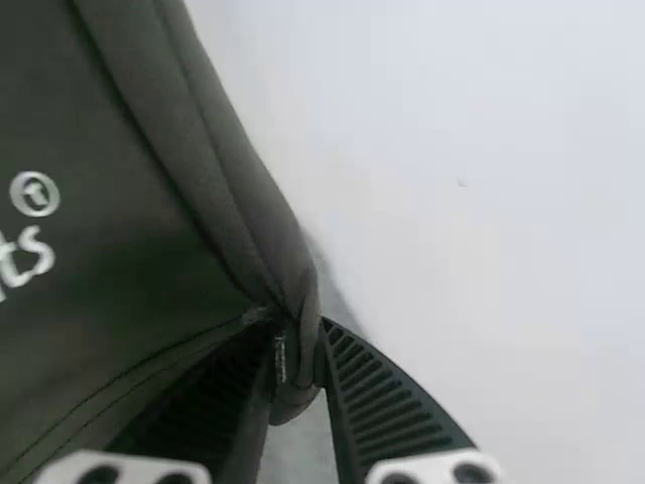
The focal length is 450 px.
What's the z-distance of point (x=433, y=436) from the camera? Roughly 84mm.
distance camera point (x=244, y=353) Roughly 109mm.
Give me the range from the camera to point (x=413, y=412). Roughly 90mm.
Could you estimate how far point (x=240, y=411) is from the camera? Roughly 91mm.
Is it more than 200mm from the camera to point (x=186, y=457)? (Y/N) N.
